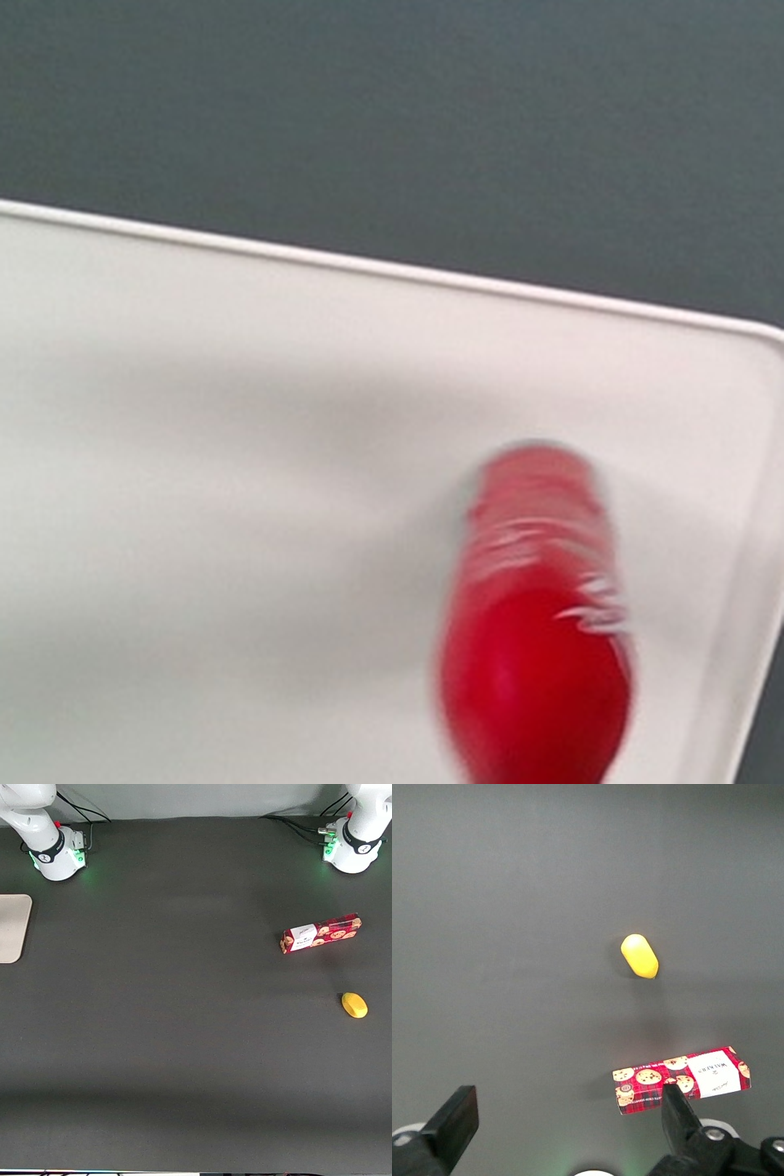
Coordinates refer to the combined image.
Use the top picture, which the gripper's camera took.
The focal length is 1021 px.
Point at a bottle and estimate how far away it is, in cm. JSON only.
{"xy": [535, 643], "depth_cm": 22.0}
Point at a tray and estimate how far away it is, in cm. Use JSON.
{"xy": [75, 540], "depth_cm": 33.2}
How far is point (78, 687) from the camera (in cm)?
35.4
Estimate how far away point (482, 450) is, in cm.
32.6
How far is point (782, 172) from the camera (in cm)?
29.7
